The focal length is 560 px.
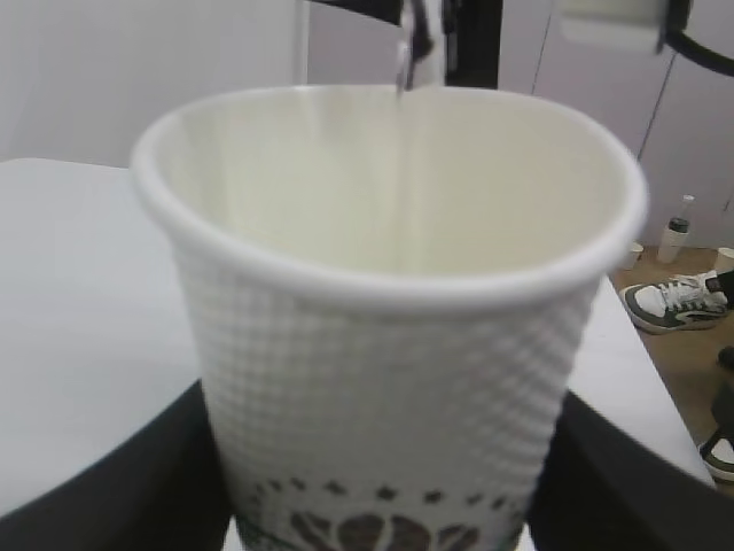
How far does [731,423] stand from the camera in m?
0.32

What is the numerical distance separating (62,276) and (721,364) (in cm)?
151.1

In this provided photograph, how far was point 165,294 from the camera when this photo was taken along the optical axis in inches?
16.57

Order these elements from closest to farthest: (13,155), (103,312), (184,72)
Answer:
(103,312), (13,155), (184,72)

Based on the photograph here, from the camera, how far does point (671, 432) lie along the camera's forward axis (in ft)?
1.10

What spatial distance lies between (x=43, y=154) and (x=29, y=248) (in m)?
0.23

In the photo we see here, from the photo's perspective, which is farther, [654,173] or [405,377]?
[654,173]

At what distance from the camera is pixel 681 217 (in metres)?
1.77

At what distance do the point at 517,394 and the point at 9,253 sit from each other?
48.7 centimetres

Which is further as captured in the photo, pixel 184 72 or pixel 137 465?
pixel 184 72

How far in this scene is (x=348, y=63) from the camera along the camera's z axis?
1.65m

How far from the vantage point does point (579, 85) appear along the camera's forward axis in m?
1.54

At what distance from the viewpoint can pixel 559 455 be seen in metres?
0.09

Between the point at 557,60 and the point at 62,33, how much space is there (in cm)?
124.5

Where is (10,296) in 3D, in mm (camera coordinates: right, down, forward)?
(-250, 28, 400)

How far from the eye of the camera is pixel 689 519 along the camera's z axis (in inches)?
2.54

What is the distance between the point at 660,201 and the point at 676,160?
0.14 m

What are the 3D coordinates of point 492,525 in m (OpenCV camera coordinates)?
(0.019, 0.040, 0.084)

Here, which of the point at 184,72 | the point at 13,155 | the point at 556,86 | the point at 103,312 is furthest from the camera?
the point at 556,86

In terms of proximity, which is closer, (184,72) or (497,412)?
(497,412)

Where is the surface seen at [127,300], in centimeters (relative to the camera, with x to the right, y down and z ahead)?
(-17.3, 3.1, 41.1)

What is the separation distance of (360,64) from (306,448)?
1679 millimetres

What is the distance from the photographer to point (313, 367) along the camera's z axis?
6.2cm
